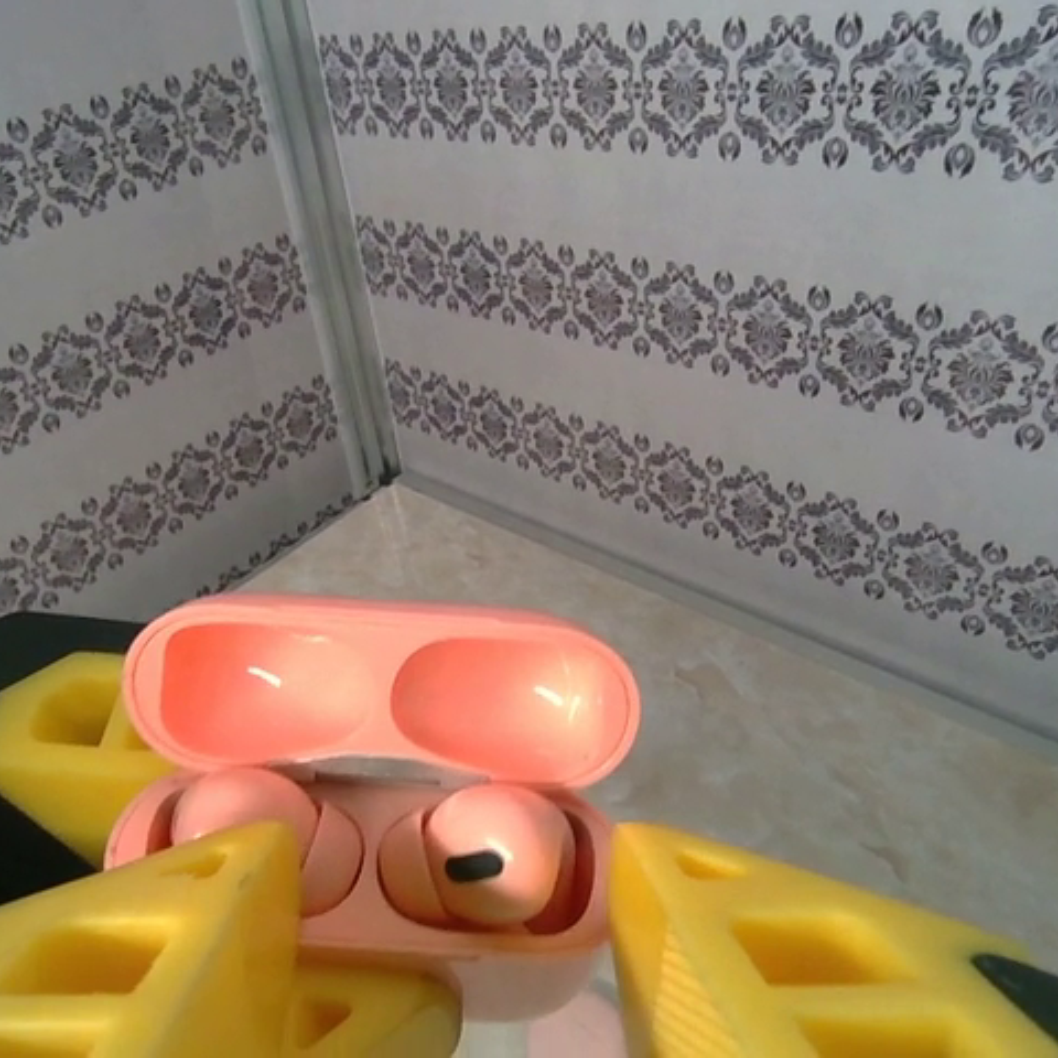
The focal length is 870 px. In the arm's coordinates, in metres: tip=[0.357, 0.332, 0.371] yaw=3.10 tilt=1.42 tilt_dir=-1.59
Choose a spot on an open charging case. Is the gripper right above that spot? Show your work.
Open charging case: pixel (382, 695)
Spot straight below the gripper: (453, 865)
Gap right in the image ~ -0.007 m
Gap up in the image ~ 0.016 m
Image right, in the arm's axes = (cos(yaw), sin(yaw)) = (cos(3.10), sin(3.10)) = (-0.999, 0.042)
Image up, in the arm's axes = (-sin(yaw), cos(yaw)) = (-0.042, -0.999)
Move = gap right * image right + gap up * image up = -0.007 * (-0.999, 0.042) + 0.016 * (-0.042, -0.999) = (0.006, -0.016) m
Goal = tip + move = (0.357, 0.332) + (0.006, -0.016) = (0.363, 0.316) m
Distance to move = sqrt(0.006**2 + (-0.016)**2) = 0.017 m
Lined up (within 0.02 m)? 0.017 < 0.02, so yes
